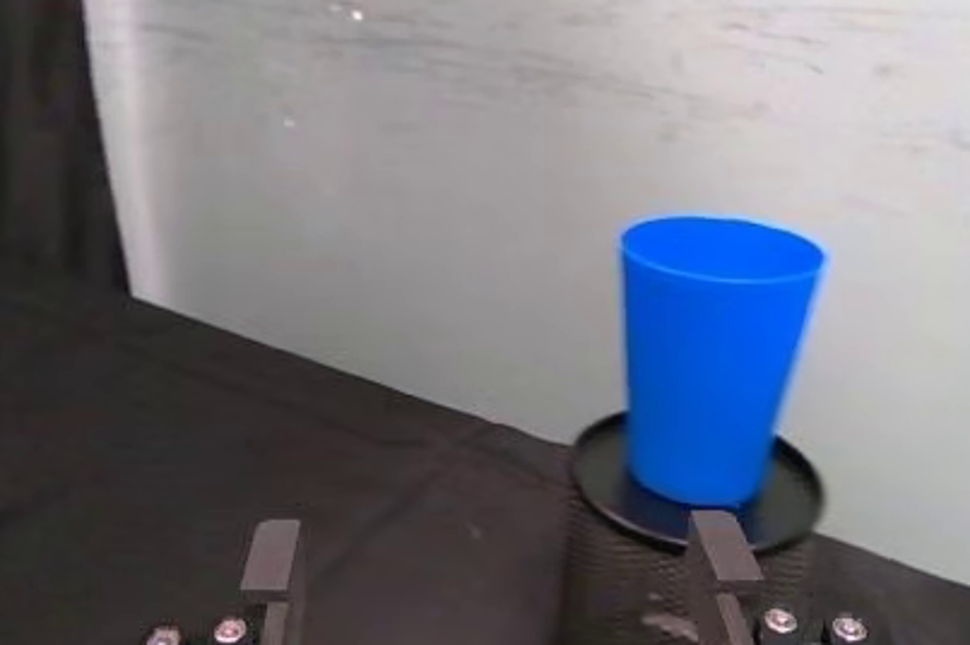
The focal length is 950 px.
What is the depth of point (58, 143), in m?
0.989
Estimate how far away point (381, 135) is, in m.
0.899
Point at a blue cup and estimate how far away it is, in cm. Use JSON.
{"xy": [720, 287], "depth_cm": 26.7}
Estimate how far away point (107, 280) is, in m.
1.042
